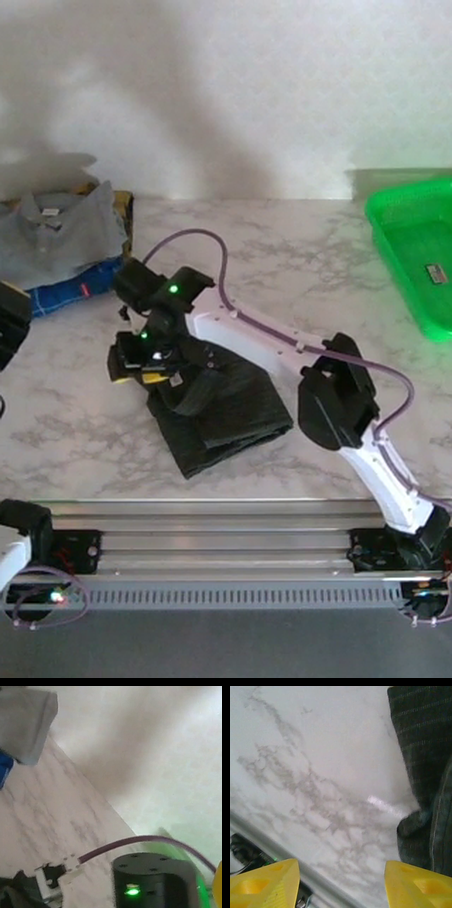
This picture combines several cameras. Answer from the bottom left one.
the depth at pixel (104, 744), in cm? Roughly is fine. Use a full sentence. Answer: Pixel (104, 744) lies at roughly 72 centimetres from the camera.
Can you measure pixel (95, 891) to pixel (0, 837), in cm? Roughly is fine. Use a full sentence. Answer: The distance from pixel (95, 891) to pixel (0, 837) is 28 centimetres.
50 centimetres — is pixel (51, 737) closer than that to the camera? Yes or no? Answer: no
